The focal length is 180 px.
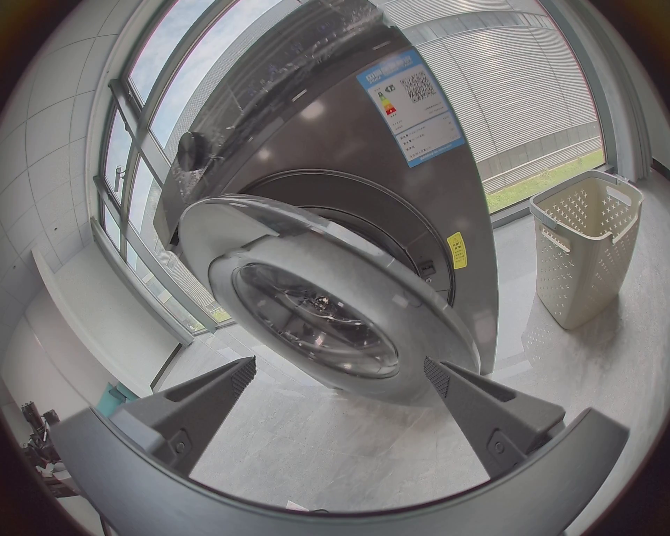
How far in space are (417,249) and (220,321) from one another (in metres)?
2.70

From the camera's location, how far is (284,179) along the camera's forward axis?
0.21m

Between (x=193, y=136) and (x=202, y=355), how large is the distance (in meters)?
2.64

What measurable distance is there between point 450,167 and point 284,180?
0.19 m

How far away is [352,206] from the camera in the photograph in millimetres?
214

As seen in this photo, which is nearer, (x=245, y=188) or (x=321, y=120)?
(x=321, y=120)

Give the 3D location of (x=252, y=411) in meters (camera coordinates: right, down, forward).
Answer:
(-0.448, 0.772, 0.753)

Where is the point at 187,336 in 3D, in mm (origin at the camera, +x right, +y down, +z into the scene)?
(-2766, 1281, 2650)

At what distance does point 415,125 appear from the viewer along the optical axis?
5.49 inches

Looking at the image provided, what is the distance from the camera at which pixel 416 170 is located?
0.17 meters

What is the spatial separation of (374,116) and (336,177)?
7.6cm

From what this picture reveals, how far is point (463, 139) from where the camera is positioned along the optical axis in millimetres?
133

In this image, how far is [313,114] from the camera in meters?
0.15

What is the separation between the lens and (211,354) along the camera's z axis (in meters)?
1.70

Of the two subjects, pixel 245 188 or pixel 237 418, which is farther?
pixel 237 418

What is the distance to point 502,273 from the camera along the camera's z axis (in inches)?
23.25

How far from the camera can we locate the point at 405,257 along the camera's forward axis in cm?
23.8

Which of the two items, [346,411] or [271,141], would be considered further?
[346,411]

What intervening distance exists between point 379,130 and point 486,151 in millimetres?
938

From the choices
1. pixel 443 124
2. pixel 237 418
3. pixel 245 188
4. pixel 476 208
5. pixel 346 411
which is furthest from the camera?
pixel 237 418

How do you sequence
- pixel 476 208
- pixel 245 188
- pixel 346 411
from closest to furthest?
pixel 476 208 → pixel 245 188 → pixel 346 411

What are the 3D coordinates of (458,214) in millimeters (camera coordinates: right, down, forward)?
(141, -61, 181)

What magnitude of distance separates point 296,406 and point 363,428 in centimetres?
34.4
